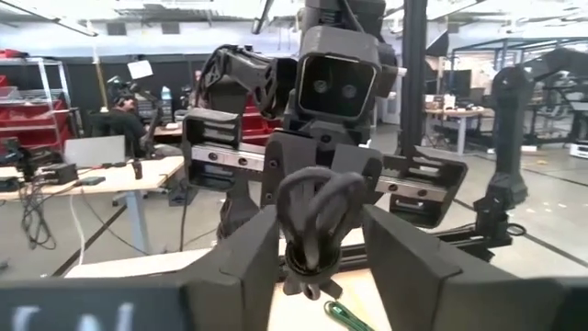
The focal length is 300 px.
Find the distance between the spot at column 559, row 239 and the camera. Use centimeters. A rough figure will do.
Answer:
243
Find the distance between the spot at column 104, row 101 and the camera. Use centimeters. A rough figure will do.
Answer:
447
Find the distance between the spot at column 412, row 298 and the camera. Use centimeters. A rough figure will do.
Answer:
7
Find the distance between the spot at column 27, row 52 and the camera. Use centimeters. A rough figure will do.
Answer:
419
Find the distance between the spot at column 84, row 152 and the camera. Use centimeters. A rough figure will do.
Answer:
213
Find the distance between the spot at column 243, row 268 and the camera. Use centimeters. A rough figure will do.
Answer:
6
